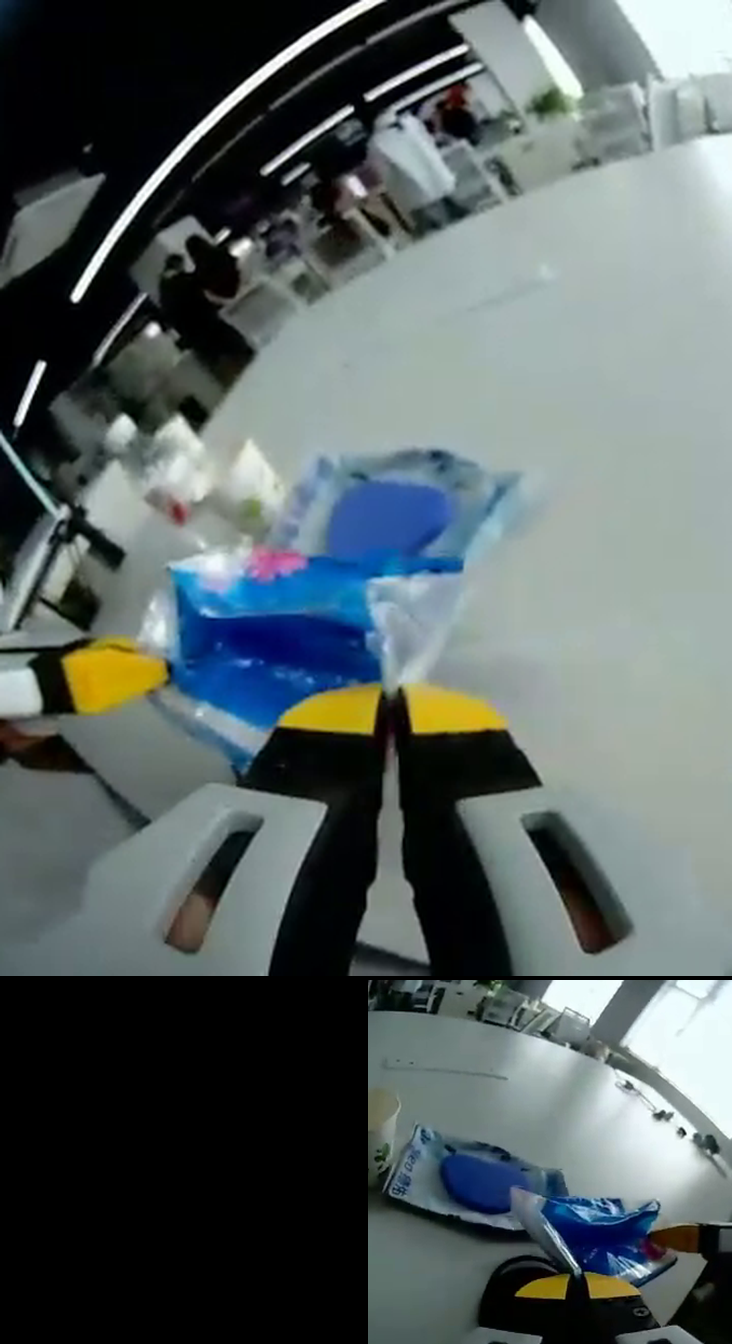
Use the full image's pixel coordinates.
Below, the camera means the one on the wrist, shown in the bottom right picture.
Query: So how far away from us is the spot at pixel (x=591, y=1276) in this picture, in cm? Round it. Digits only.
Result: 10
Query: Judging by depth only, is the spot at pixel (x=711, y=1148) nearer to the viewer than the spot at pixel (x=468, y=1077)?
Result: No.
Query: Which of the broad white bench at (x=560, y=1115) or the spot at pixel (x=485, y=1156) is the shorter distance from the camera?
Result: spot at pixel (x=485, y=1156)
